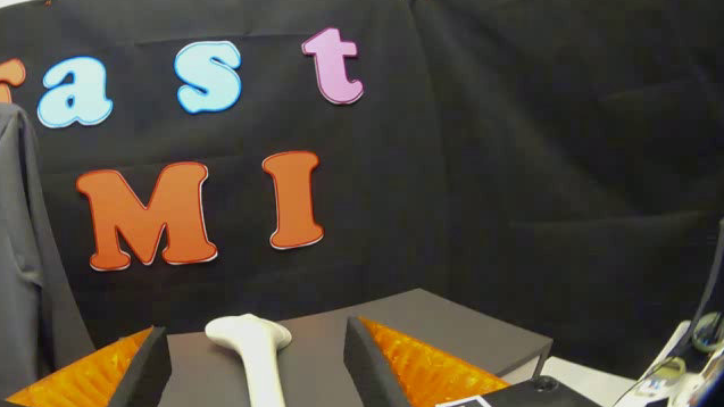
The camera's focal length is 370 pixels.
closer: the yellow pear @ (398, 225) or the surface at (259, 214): not found
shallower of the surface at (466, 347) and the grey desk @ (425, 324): surface at (466, 347)
